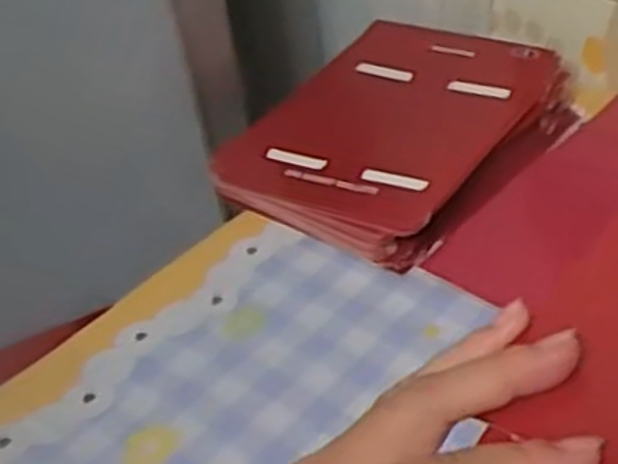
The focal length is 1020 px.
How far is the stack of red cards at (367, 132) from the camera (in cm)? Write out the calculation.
Opposite edges: (213, 179), (563, 72)
True size ≈ 30.5 cm
Apparent size = √((563 − 213)² + (179 − 72)²) = 366 px
Depth = focal length × true size ÷ apparent size = 1020 × 30.5 ÷ 366 = 85.0 cm
